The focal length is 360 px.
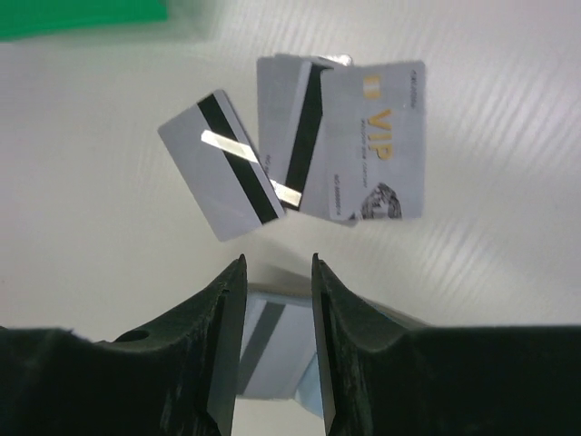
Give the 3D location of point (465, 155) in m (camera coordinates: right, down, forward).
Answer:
(0.093, -0.035, 0.192)

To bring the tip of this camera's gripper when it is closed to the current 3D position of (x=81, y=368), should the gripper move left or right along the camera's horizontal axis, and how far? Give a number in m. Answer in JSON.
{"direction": "left", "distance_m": 0.017}

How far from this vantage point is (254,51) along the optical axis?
0.199m

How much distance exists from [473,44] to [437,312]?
6.09 inches

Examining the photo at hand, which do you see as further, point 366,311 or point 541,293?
point 541,293

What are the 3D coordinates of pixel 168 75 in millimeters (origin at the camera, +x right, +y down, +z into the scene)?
(-76, -88, 216)

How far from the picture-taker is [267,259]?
0.241 metres

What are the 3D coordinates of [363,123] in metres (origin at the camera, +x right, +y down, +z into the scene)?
(0.039, -0.054, 0.198)

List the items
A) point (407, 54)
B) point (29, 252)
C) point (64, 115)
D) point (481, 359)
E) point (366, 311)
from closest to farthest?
1. point (481, 359)
2. point (366, 311)
3. point (407, 54)
4. point (64, 115)
5. point (29, 252)

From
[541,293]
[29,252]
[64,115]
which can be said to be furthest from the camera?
[29,252]

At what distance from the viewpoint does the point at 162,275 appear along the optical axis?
0.874 ft

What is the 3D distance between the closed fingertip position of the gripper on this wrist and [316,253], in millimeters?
81

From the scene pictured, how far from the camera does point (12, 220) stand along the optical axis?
283mm

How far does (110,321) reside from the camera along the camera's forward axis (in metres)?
0.295

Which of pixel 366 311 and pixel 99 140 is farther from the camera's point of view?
pixel 99 140

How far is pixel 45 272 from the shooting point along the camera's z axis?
29.4 cm

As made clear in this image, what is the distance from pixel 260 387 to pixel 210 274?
0.084 meters

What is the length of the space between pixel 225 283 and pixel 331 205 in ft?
0.386

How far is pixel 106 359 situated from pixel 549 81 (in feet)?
0.703

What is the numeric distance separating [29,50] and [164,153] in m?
0.112

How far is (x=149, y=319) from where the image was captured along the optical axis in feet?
0.933

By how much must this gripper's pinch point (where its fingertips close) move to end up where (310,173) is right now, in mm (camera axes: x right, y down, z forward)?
(16, -47, 66)

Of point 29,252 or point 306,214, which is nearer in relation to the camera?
point 306,214

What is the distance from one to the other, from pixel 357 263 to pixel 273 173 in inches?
3.05

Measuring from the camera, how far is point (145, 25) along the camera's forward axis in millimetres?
209

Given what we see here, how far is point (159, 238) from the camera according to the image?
256 millimetres

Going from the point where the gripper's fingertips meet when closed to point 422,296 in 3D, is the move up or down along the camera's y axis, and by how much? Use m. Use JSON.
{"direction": "down", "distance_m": 0.029}
